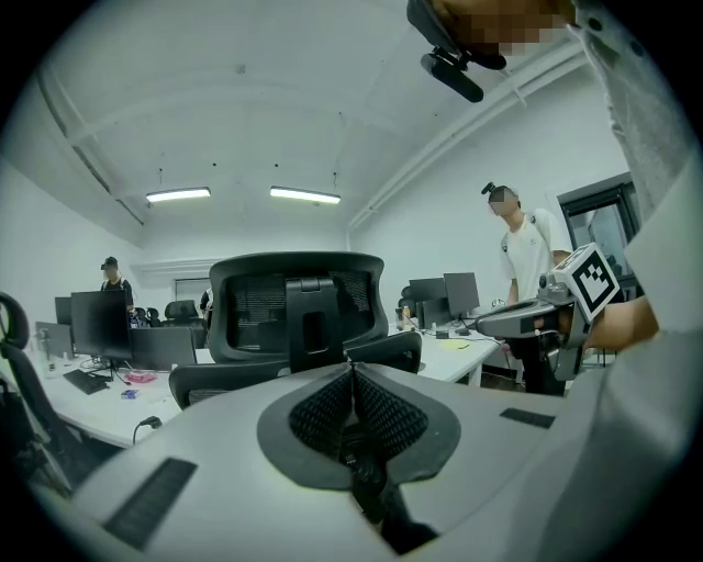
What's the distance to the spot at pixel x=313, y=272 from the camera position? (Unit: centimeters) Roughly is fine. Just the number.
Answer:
22
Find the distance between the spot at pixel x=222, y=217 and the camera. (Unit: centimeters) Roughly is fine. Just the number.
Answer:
295
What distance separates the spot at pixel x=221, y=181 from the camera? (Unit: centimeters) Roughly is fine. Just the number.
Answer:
236
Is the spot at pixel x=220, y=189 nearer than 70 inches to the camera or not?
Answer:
no
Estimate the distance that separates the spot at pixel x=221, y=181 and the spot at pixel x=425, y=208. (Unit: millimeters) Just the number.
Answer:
3664
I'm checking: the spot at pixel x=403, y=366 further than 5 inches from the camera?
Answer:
yes
